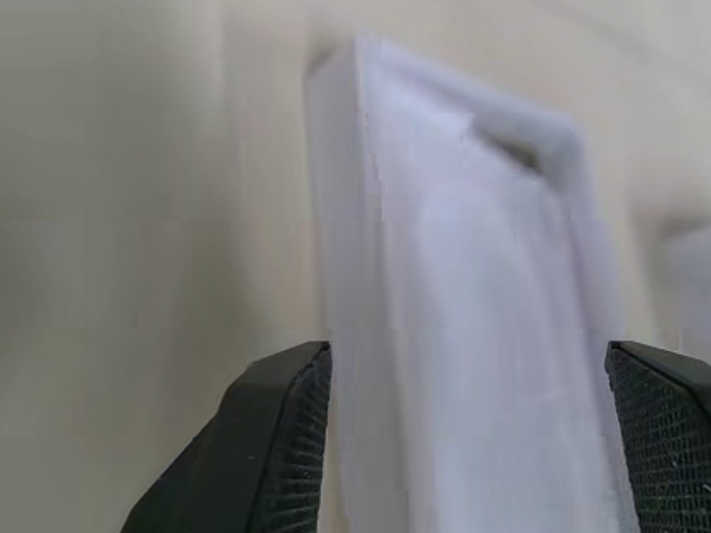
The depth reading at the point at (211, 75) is 15.6 cm.
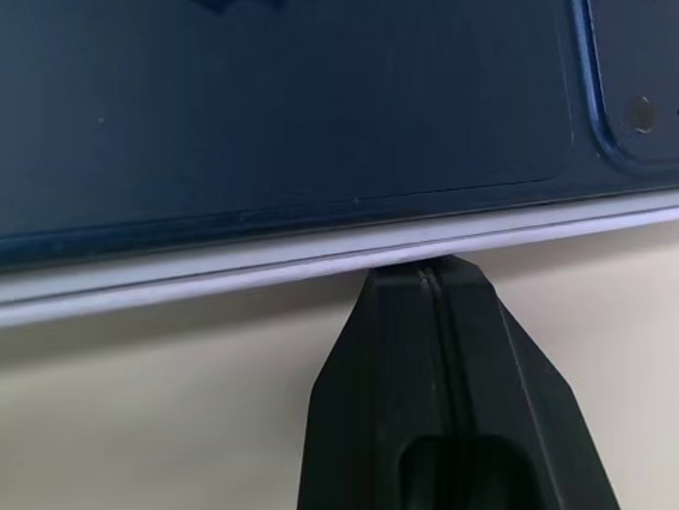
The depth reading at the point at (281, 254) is 8.3 cm.
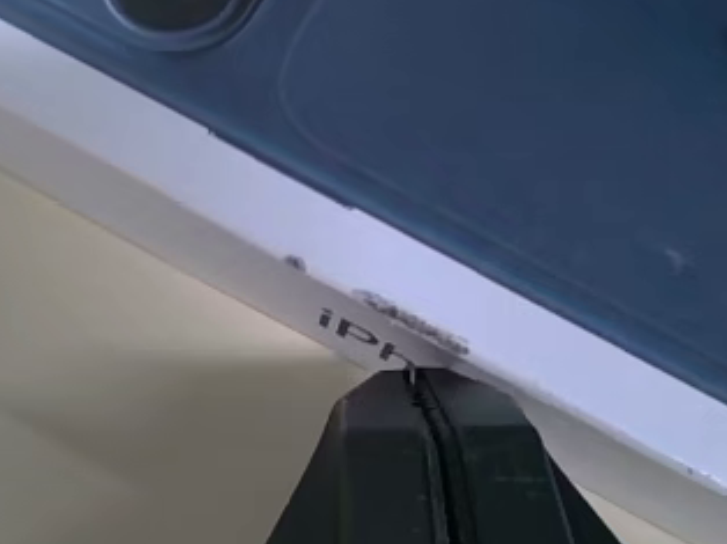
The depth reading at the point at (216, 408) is 11.1 cm.
